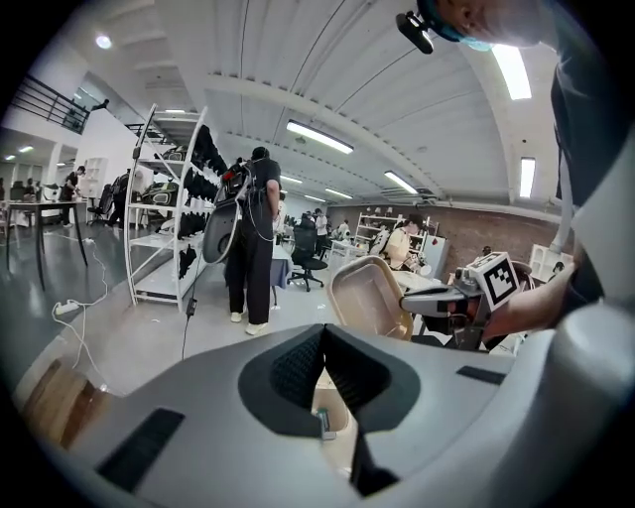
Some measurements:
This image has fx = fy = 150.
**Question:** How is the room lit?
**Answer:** Brightly, by ceiling lights

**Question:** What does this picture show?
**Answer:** A fisheye view past a gripper's jaws shows a large, busy workspace with people, white shelves, tables and a beige tub.

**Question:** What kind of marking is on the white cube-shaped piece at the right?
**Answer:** It has a black-and-white square pattern like a fiducial marker.

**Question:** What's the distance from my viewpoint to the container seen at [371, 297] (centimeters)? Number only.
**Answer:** 24

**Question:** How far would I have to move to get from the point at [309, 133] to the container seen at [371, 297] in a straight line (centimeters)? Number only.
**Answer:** 269

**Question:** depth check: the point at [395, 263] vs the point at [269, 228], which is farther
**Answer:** point at [395, 263]

